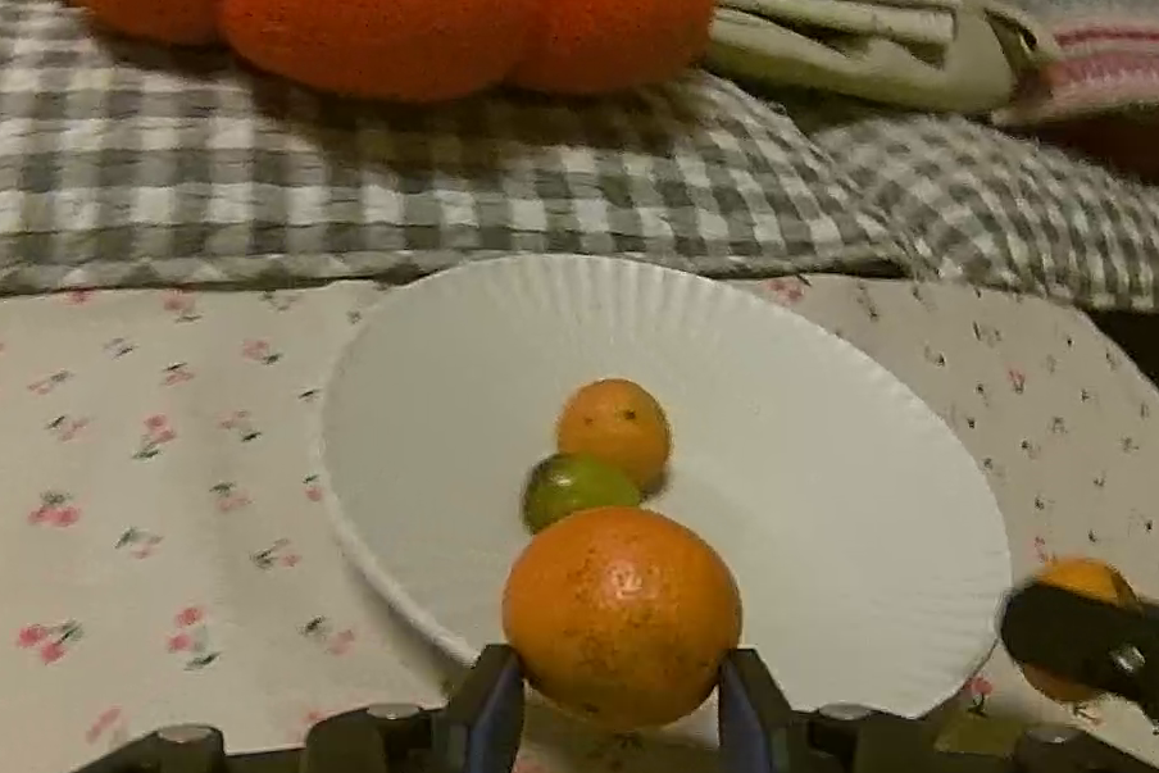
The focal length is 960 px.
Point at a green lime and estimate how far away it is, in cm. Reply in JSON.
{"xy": [567, 481], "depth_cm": 27.3}
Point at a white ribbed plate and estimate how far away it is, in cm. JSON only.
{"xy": [859, 533], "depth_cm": 30.3}
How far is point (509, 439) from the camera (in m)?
0.301
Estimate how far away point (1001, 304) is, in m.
0.478
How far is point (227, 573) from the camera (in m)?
0.242
